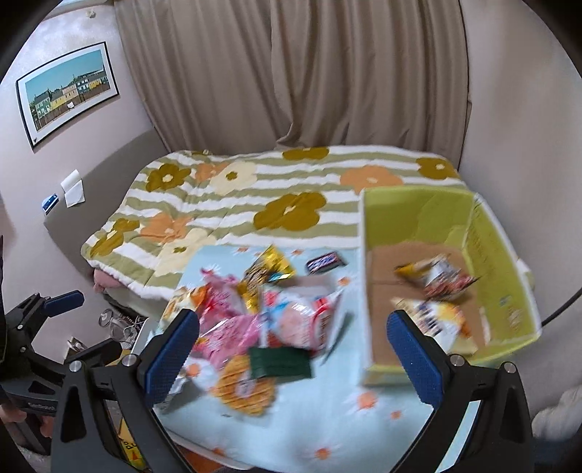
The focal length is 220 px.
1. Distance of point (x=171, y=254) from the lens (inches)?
30.2 inches or so.
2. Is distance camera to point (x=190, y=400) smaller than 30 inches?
Yes.
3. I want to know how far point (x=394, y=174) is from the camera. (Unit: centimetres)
94.8 centimetres.
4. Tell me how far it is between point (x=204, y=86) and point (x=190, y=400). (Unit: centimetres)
Close to 169.1 centimetres.
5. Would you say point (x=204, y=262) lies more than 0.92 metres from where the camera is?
No.
